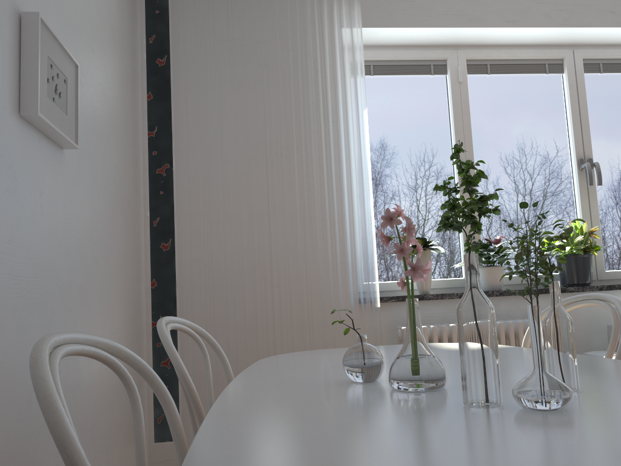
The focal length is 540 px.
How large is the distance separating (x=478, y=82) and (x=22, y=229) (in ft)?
9.30

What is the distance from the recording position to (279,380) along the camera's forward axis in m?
1.19

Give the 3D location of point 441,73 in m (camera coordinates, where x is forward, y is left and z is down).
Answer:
(3.30, -0.80, -1.04)

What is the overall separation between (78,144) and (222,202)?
115 cm

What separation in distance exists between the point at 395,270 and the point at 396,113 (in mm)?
951

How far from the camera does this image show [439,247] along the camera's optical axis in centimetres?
290

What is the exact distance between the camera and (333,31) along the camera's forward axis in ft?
9.64

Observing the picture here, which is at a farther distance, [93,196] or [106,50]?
[106,50]

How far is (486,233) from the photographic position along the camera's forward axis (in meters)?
3.24

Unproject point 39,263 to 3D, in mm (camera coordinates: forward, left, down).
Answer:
(1433, 721, 57)

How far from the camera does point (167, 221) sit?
283 cm

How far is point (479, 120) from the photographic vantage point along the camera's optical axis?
10.9 ft

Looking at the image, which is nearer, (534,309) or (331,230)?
(534,309)

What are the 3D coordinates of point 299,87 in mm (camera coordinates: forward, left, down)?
(2891, 57, -835)

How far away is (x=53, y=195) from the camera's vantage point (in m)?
1.55

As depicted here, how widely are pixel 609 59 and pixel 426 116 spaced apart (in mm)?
1267

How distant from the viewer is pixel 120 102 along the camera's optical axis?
241cm

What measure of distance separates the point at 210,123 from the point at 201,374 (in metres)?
1.28

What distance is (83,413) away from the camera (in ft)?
5.70

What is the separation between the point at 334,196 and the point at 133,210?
101 centimetres

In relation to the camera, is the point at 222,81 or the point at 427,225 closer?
the point at 222,81

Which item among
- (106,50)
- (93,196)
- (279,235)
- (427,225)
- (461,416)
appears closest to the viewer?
(461,416)

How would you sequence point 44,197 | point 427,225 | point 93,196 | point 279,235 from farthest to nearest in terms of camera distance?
point 427,225 → point 279,235 → point 93,196 → point 44,197
